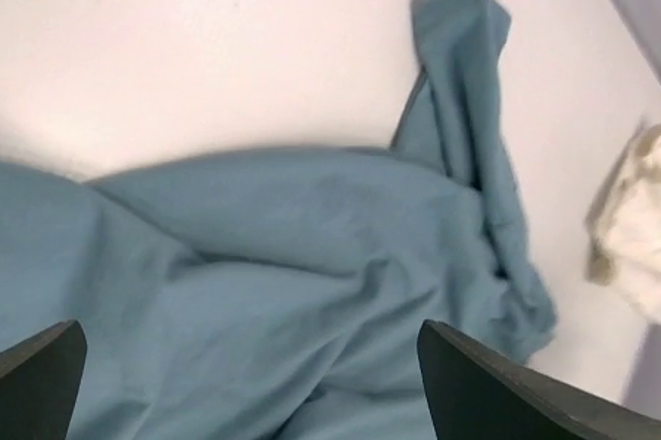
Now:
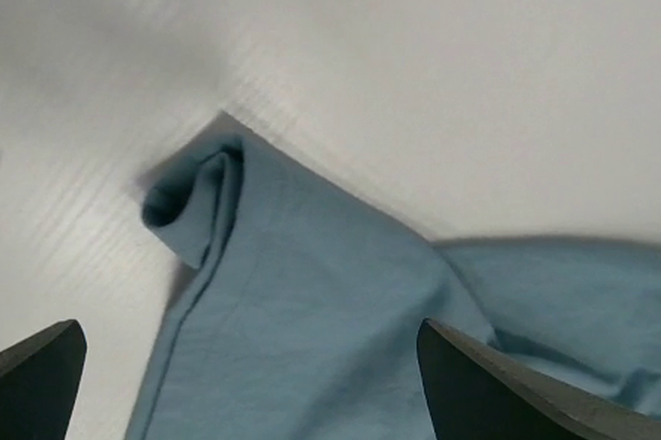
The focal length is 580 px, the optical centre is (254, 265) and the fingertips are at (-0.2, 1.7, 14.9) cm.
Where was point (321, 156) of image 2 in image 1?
out of view
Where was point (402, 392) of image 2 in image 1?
[111, 318]
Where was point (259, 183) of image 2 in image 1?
out of view
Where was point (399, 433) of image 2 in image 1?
[130, 359]
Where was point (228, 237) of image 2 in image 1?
out of view
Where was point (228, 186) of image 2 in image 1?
out of view
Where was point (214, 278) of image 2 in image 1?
out of view
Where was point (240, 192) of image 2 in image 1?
out of view
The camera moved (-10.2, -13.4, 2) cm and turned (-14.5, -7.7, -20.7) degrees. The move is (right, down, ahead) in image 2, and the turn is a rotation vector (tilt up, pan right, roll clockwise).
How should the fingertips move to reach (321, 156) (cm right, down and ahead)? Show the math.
Match in image 1: out of view, so can't triangulate
Estimated depth ≈ 23.4 cm
Right of the camera = (x - centre x) · depth / focal length = (321 - 254) · 23.4 / 580 = 2.7 cm
Down from the camera = (y - centre y) · depth / focal length = (156 - 265) · 23.4 / 580 = -4.4 cm
From the fingertips = (right, down, depth) - fingertips = (2.7, -4.4, 23.4) - (-0.2, 1.7, 14.9) = (2.9, -6.1, 8.5) cm
Between the fingers? no
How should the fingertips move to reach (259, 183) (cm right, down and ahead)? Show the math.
Match in image 1: out of view, so can't triangulate
Estimated depth ≈ 21.3 cm
Right of the camera = (x - centre x) · depth / focal length = (259 - 254) · 21.3 / 580 = 0.2 cm
Down from the camera = (y - centre y) · depth / focal length = (183 - 265) · 21.3 / 580 = -3.0 cm
From the fingertips = (right, down, depth) - fingertips = (0.2, -3.0, 21.3) - (-0.2, 1.7, 14.9) = (0.4, -4.7, 6.4) cm
Between the fingers? no
